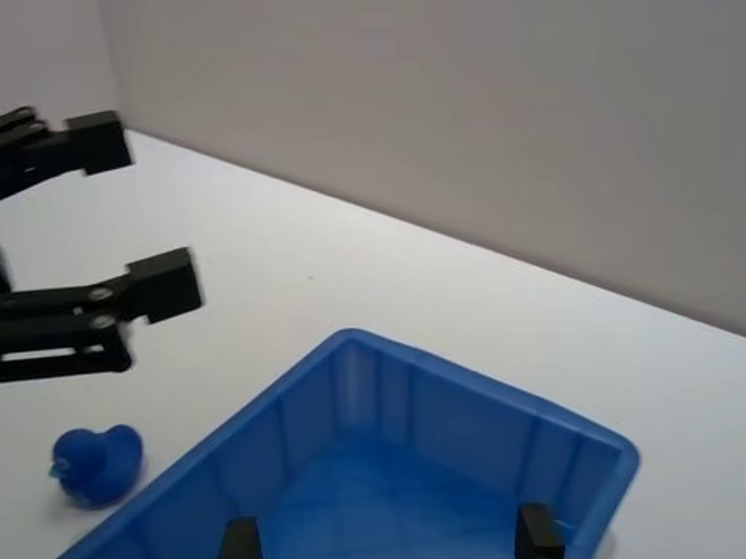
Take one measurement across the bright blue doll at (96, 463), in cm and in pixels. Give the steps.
Real size ≈ 4.5 cm
Opposite edges: (94, 432), (101, 507)
Size in pixels = √((101 − 94)² + (507 − 432)²) = 75 px
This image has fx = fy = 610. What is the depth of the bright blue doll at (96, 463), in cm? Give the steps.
Depth = focal length × real size / size in pixels = 610 × 4.5 / 75 = 36.6 cm
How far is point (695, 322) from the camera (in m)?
0.492
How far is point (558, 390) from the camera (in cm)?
43.0
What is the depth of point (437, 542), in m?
0.331
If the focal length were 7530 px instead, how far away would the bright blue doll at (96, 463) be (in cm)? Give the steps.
Depth = focal length × real size / size in pixels = 7530 × 4.5 / 75 = 451.8 cm
